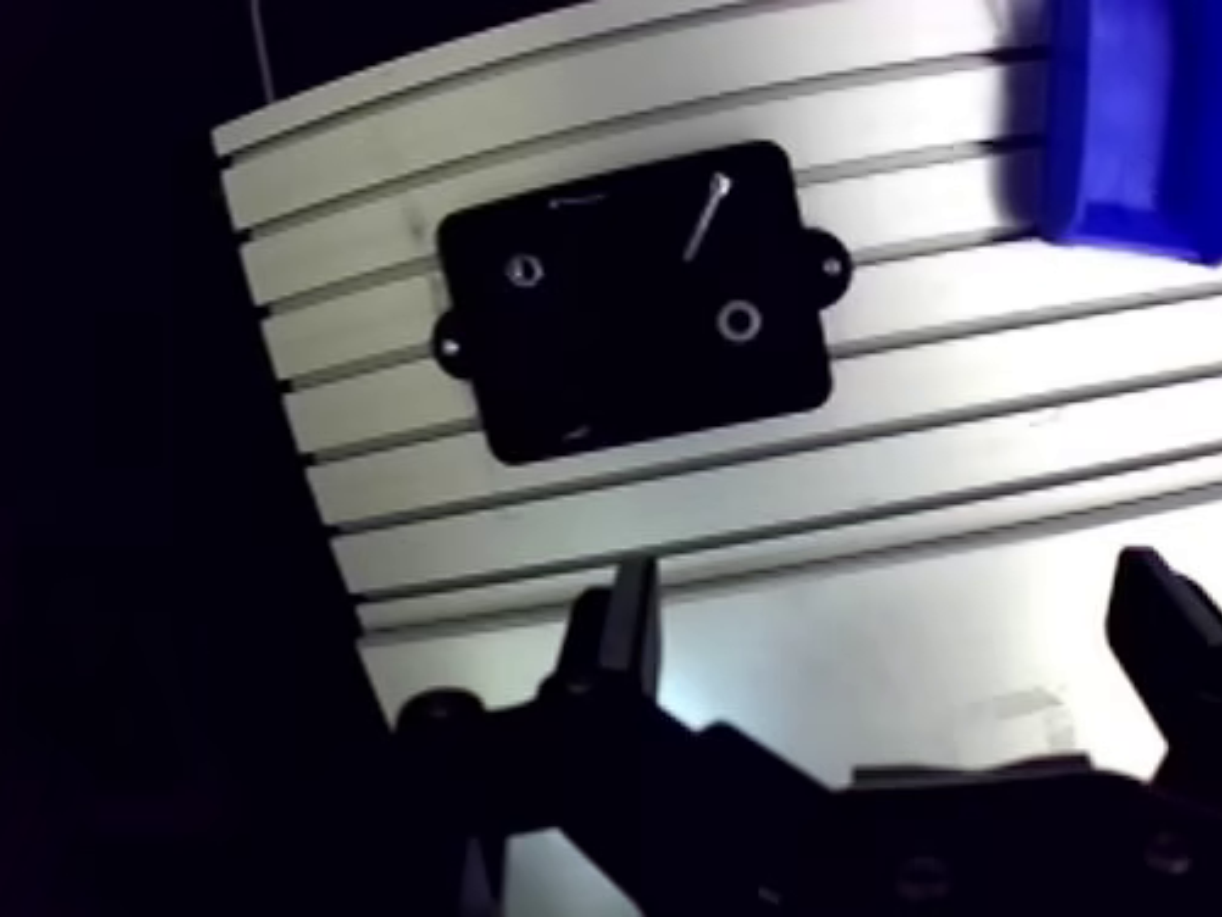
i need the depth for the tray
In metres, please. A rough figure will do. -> approximately 0.52 m
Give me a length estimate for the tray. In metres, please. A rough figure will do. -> approximately 0.24 m
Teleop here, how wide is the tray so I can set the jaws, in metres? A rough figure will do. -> approximately 0.15 m
